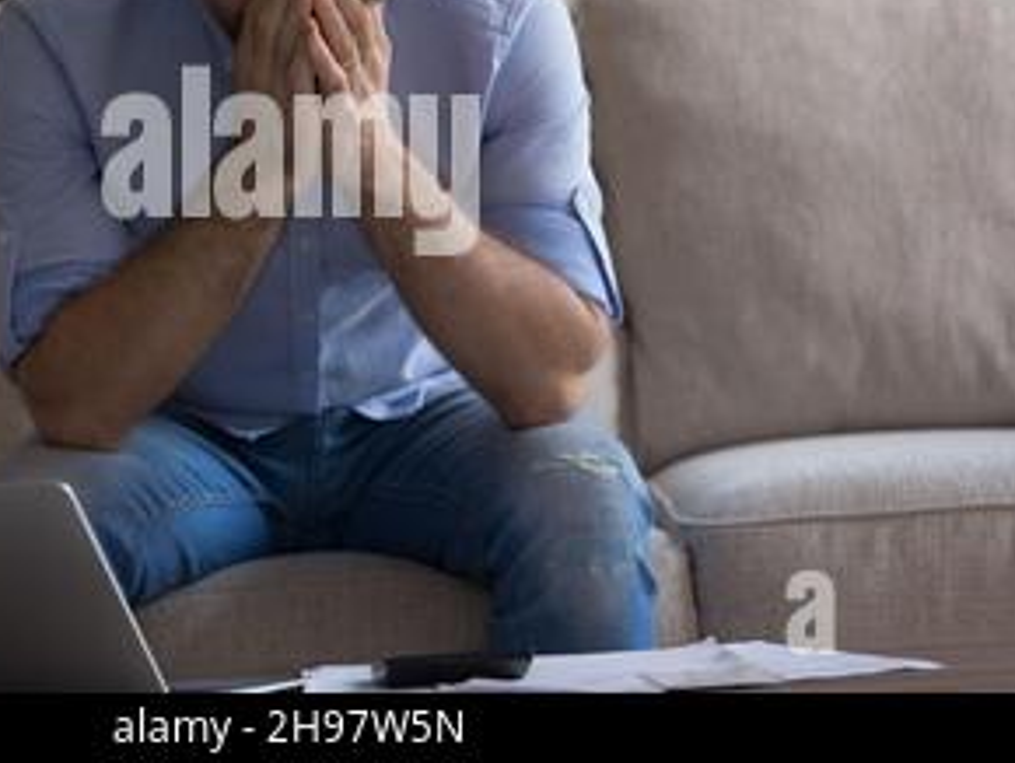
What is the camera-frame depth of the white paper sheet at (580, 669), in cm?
309.3
